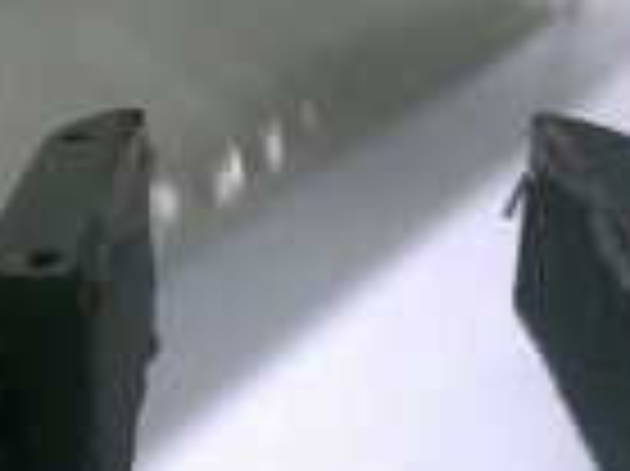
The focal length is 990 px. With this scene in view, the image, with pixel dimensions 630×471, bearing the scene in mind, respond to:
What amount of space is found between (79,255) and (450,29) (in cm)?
37.5

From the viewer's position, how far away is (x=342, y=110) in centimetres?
37.5

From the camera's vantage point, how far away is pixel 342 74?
1.275ft

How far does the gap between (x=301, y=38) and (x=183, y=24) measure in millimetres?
49

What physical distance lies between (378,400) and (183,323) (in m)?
0.064

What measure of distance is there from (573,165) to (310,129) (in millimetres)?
272

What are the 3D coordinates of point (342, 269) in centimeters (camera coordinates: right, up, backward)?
(0.9, -1.1, -33.1)

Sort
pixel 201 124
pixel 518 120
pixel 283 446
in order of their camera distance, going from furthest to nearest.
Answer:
1. pixel 518 120
2. pixel 201 124
3. pixel 283 446

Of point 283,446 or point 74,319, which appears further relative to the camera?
point 283,446

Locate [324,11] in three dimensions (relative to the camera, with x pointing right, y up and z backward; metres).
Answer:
(0.003, 0.094, -0.412)

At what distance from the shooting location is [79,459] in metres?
0.076

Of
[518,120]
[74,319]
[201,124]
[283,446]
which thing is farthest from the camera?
[518,120]

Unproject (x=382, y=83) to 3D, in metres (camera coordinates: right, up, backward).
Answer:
(0.027, 0.061, -0.392)

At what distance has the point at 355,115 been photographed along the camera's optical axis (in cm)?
37.6

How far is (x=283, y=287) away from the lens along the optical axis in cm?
31.9

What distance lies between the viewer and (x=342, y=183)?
35.6cm

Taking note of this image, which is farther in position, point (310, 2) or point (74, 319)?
point (310, 2)

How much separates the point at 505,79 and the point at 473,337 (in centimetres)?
14.0

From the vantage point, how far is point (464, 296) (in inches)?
13.39

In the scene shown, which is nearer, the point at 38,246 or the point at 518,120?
the point at 38,246

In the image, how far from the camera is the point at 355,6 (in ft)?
1.378

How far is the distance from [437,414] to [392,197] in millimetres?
87

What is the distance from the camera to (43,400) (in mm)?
75
